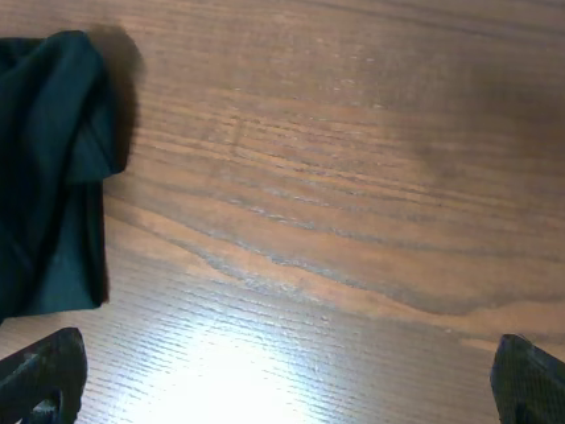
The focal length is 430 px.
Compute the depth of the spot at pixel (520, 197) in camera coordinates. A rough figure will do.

That's 0.26 meters.

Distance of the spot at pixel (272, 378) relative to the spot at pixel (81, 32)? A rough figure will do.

Looks like 0.27 meters.

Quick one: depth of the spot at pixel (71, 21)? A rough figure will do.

It's roughly 0.33 meters from the lens.

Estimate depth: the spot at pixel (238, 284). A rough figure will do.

It's 0.29 meters away.

